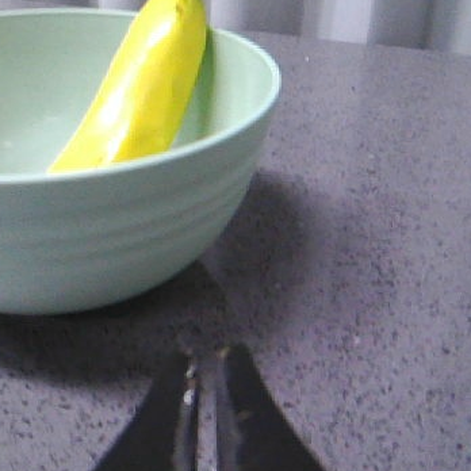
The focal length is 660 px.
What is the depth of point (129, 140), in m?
0.30
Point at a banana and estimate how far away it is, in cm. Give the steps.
Position in the image: (141, 79)
Edge pixels: (108, 70), (184, 113)
Span in pixels = sqrt((184 - 108)^2 + (113 - 70)^2) = 87 px
Physical span ≈ 4.1 cm
Distance from the camera = focal length * physical span / span in pixels = 660 * 4.1 / 87 = 31.1 cm
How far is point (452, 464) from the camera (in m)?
0.22
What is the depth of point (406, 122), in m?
0.47
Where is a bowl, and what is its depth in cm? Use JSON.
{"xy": [33, 228], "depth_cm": 20.7}
